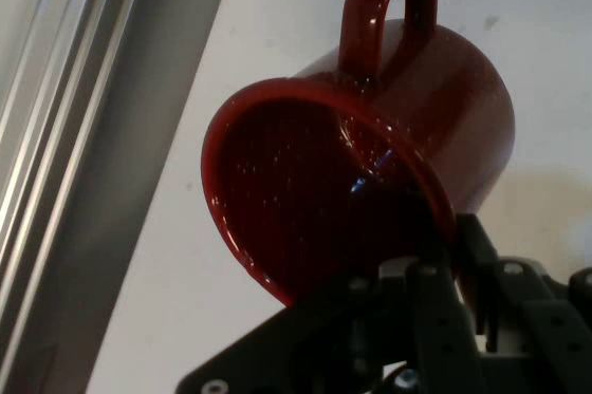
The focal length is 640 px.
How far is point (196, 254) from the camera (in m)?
0.447
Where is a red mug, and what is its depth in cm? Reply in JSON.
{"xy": [336, 166], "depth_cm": 24.7}
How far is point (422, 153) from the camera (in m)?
0.160
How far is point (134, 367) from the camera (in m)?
0.466
